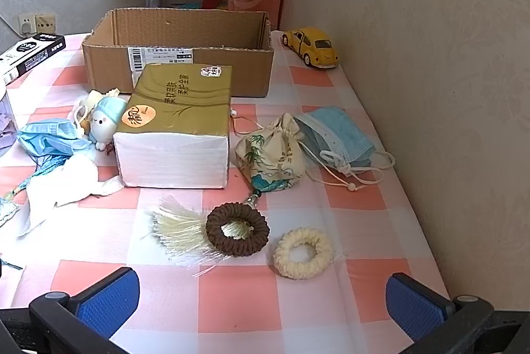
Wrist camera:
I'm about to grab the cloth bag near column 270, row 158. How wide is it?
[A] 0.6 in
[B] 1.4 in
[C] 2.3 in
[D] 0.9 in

[C]

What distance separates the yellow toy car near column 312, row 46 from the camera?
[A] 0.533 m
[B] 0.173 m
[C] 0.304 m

[A]

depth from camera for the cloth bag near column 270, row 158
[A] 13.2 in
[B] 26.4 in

[A]

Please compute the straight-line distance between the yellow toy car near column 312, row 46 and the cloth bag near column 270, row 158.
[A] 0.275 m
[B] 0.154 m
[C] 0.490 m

[A]

